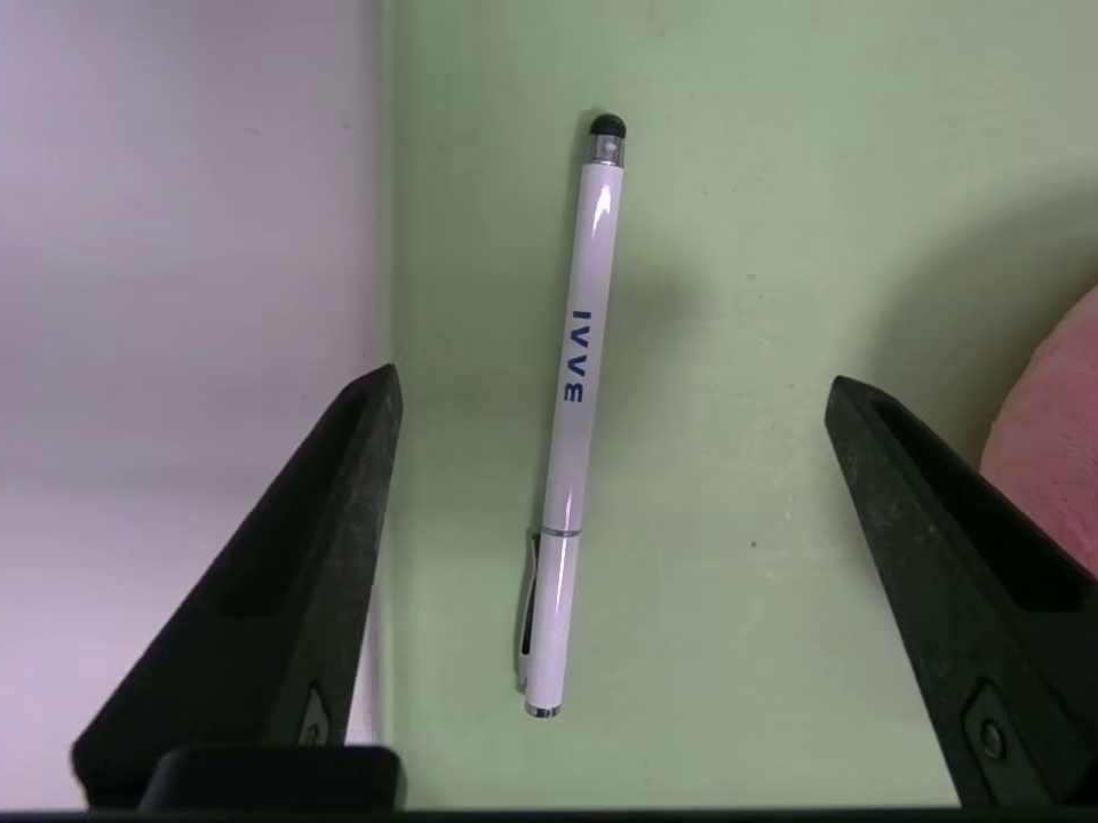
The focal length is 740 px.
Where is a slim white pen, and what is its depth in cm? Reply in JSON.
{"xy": [547, 632], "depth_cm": 18.3}
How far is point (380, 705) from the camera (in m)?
0.188
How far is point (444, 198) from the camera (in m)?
0.167
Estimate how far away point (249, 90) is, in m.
0.165
